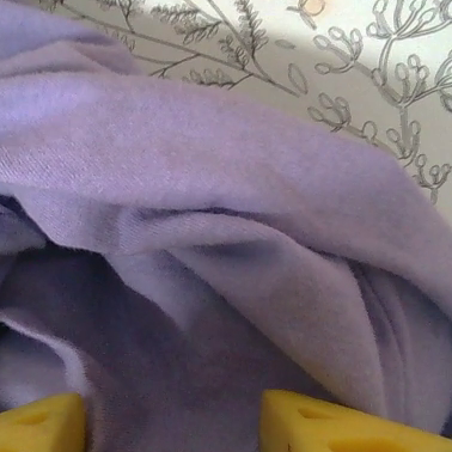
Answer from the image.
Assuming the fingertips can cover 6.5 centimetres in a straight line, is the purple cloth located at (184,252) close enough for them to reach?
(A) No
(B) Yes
(B) Yes
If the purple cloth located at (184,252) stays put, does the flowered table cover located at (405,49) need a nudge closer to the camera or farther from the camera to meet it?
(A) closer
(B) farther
(A) closer
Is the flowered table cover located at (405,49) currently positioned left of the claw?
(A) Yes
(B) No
(B) No
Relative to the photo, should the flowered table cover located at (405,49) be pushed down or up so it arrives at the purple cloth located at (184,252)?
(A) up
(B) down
(B) down
